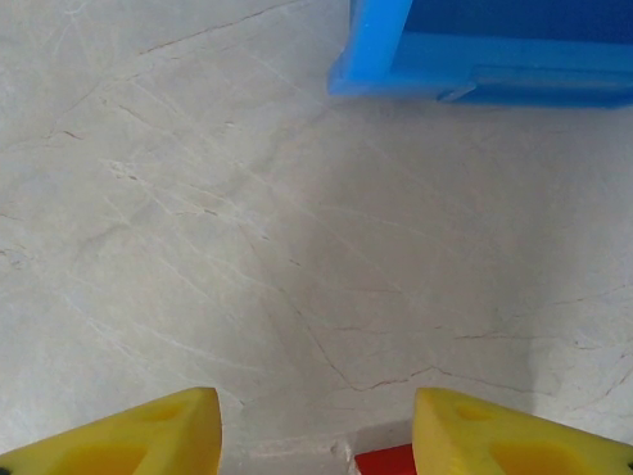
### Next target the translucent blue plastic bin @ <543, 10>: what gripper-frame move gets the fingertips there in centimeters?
9.6 cm to the right; 6.1 cm up; 15.9 cm forward.

